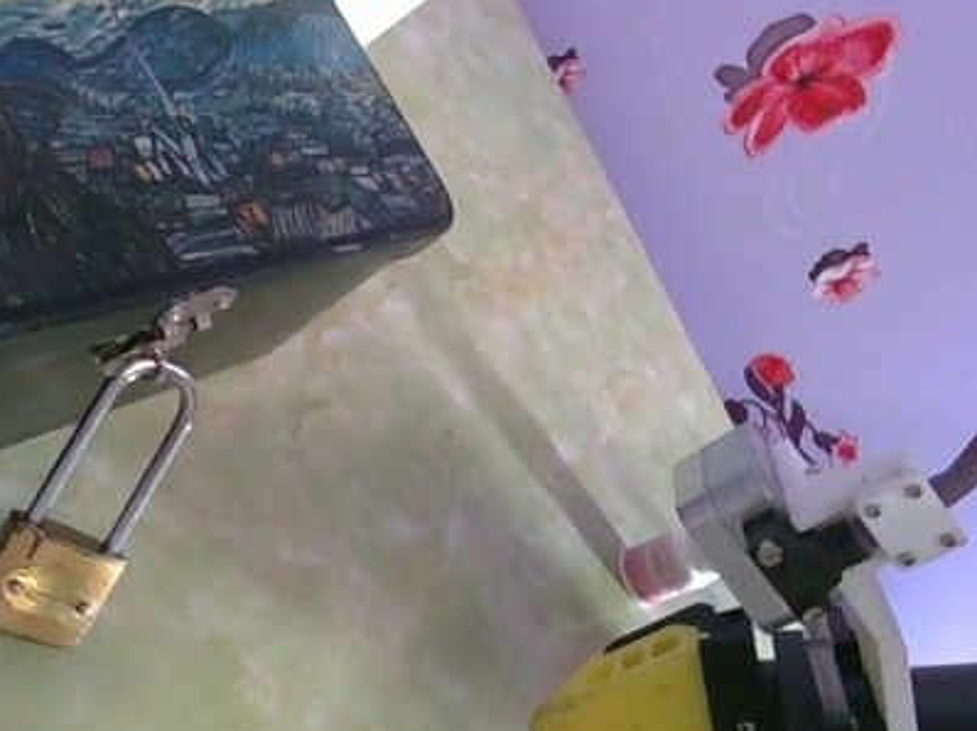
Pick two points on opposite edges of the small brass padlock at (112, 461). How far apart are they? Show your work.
True size ~ 7.1 cm
Edges: (12, 633), (170, 364)
Size in pixels = sqrt((170 - 12)**2 + (633 - 364)**2) = 312 px
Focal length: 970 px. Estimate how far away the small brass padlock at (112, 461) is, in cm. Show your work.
Depth = focal length * true size / size in pixels = 970 * 7.1 / 312 = 22.1 cm
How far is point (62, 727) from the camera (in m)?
0.229
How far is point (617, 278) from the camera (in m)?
0.629
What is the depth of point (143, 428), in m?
0.287
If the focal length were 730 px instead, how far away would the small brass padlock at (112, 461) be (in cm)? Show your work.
Depth = focal length * true size / size in pixels = 730 * 7.1 / 312 = 16.6 cm
